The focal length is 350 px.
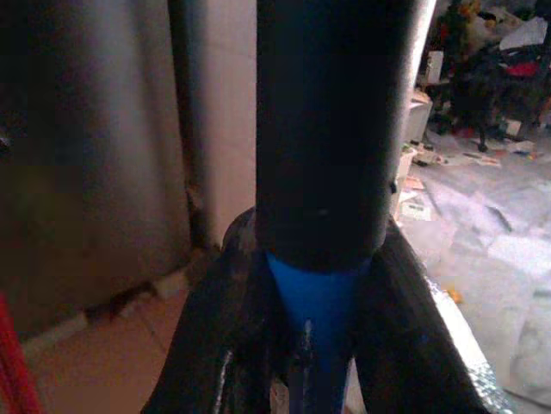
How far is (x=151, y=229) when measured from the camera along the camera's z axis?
0.963m

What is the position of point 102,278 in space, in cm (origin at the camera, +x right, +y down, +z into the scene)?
(-45.1, 19.7, 91.9)

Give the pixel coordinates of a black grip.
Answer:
(331, 129)

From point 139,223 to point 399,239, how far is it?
3.097 feet

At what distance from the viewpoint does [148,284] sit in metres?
1.040

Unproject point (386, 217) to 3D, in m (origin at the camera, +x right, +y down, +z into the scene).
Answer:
(0.020, 0.003, 0.063)

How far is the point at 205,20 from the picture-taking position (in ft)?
2.712

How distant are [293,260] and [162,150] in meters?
0.898

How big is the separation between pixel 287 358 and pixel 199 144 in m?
0.977

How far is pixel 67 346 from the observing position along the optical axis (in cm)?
91.9

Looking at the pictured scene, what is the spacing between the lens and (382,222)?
0.206ft

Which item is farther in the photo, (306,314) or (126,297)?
(126,297)

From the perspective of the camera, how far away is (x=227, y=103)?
2.797ft

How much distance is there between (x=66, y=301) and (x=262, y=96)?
100.6 cm

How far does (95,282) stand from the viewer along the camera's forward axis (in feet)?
2.988

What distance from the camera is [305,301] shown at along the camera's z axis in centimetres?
6.5

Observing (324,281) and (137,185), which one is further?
(137,185)
